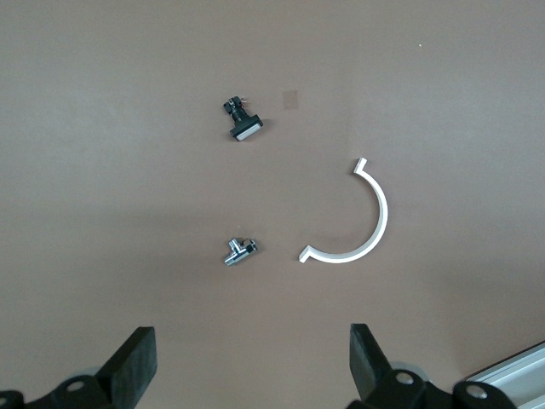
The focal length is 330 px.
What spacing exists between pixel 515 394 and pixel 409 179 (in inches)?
15.68

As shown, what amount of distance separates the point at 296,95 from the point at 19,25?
0.47 metres

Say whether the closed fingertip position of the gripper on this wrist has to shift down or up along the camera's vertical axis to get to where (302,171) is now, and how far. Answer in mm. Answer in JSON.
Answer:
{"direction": "up", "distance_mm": 122}

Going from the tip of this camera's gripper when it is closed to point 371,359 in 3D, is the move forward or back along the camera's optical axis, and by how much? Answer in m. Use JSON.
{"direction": "back", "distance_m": 0.047}

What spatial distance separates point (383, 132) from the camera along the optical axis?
52.6cm

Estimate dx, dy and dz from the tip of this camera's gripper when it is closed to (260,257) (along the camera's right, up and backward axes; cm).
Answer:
(-1.5, -2.3, -40.2)

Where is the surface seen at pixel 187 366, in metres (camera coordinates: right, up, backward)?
(-0.161, -0.292, -0.604)

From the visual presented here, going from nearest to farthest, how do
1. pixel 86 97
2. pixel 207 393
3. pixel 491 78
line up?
pixel 491 78, pixel 86 97, pixel 207 393

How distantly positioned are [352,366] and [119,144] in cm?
53.4

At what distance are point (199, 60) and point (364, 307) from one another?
494 millimetres

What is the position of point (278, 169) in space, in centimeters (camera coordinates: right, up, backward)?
(0.5, 6.3, -54.4)

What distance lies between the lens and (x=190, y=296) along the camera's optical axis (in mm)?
585

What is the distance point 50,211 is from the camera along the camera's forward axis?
579mm

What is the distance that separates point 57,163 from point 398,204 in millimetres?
583

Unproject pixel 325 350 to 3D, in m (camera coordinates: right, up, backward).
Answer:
(0.090, -0.253, -0.583)

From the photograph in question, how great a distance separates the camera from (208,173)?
55.2cm

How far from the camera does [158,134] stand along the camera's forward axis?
1.798 ft

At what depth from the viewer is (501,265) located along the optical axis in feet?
1.78

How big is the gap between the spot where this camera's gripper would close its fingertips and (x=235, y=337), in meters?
0.46

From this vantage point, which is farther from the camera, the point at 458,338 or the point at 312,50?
the point at 458,338

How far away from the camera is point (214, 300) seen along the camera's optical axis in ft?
1.91

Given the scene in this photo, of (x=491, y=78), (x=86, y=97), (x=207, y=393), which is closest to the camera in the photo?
(x=491, y=78)

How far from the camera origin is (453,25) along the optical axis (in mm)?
499

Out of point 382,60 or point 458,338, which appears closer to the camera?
point 382,60

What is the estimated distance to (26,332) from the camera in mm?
614

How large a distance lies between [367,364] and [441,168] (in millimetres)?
486

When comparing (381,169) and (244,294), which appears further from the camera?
(244,294)
